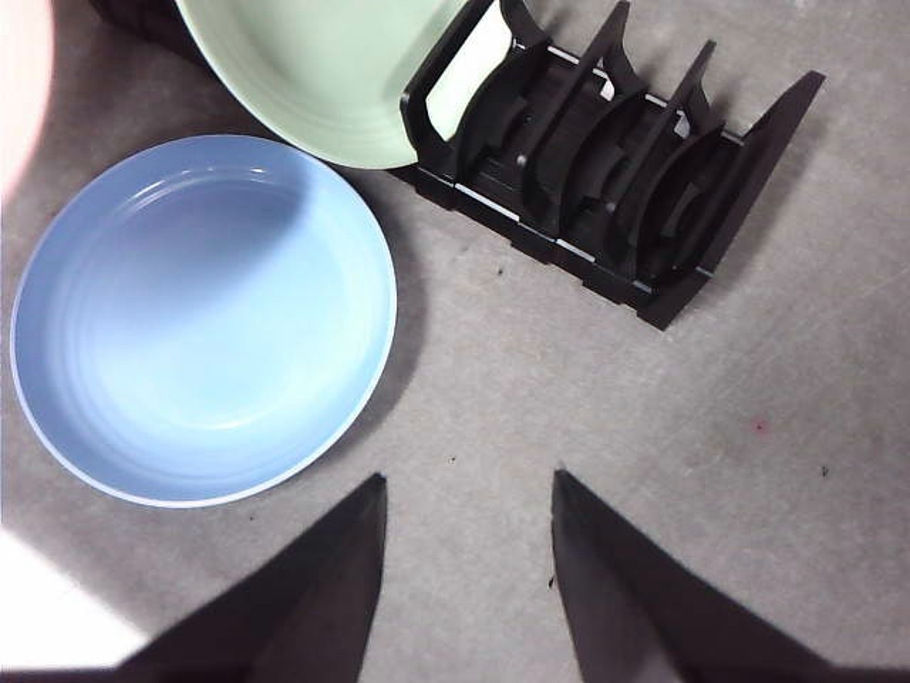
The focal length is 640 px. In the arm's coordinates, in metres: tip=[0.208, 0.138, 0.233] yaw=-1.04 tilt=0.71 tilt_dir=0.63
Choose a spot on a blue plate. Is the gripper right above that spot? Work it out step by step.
Blue plate: pixel (204, 313)
Spot straight below the gripper: (501, 537)
Error right in the image ≈ -0.159 m
Error up in the image ≈ 0.116 m
Image right, in the arm's axes = (cos(yaw), sin(yaw)) = (cos(-1.04), sin(-1.04)) = (0.506, -0.862)
Image up, in the arm's axes = (-sin(yaw), cos(yaw)) = (0.862, 0.506)
Move = error right × image right + error up × image up = -0.159 × (0.506, -0.862) + 0.116 × (0.862, 0.506) = (0.020, 0.196) m
Goal = tip + move = (0.208, 0.138) + (0.020, 0.196) = (0.228, 0.334) m
Length of the move = √(0.020² + 0.196²) = 0.197 m
Lined up (within 0.02 m)? 0.197 ≥ 0.02, so no
